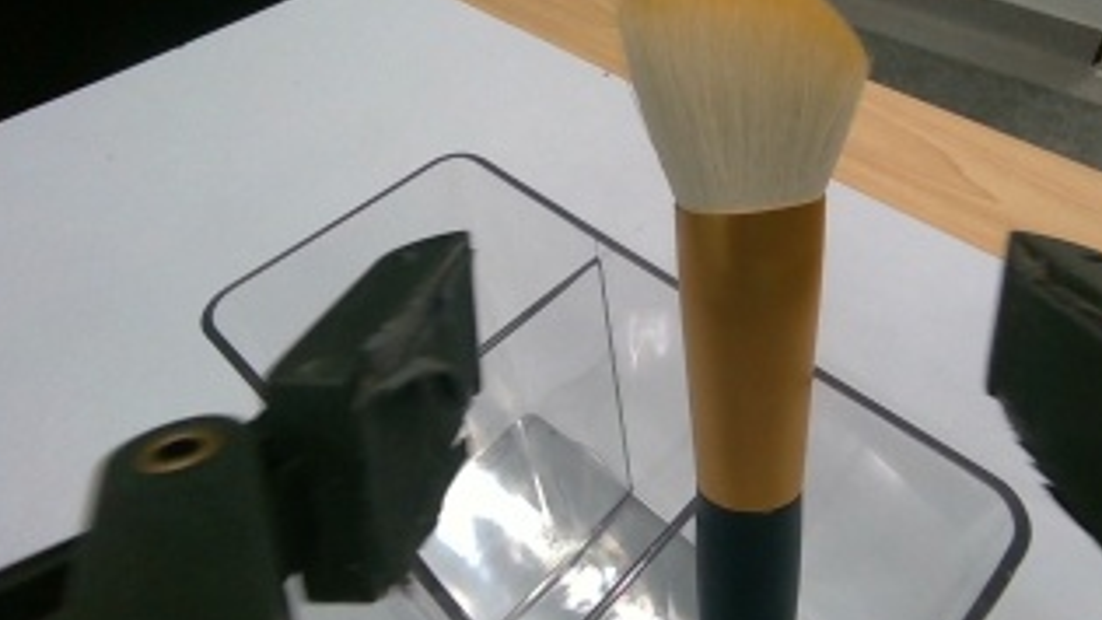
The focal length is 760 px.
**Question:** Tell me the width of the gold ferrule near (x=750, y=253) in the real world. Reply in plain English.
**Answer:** A grasp on the gold ferrule near (x=750, y=253) requires a jaw opening of about 18 millimeters.

